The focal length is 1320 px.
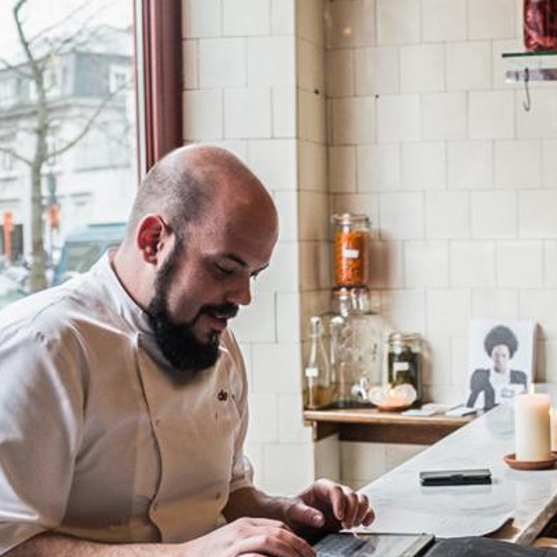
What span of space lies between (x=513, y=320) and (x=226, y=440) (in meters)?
2.08

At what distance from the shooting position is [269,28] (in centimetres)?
422

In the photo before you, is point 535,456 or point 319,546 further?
point 535,456

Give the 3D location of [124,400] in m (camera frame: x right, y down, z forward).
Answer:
(-0.25, 0.20, 2.14)

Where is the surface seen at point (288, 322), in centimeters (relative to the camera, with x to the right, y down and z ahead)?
(3, 14, 422)

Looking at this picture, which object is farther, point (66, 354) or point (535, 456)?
point (535, 456)

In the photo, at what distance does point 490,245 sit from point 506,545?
231 cm

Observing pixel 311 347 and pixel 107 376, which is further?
pixel 311 347

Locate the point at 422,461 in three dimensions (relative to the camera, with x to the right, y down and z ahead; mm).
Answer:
(316, 402, 2878)

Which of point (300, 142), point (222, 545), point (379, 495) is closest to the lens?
point (222, 545)

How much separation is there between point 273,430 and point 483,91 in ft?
4.22

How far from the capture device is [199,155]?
2.19m

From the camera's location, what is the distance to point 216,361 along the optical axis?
7.52 feet

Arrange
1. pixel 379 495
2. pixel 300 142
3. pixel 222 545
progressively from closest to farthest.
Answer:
1. pixel 222 545
2. pixel 379 495
3. pixel 300 142

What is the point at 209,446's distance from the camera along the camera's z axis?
2284mm

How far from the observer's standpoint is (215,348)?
226 centimetres

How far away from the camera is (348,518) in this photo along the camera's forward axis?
2.19 metres

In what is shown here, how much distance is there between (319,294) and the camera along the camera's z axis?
14.3 feet

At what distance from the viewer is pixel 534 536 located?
221 centimetres

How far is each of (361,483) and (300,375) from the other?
1.52 ft

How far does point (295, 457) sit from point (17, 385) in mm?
2335

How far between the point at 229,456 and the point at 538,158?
7.13ft

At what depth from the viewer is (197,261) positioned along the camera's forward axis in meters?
2.16
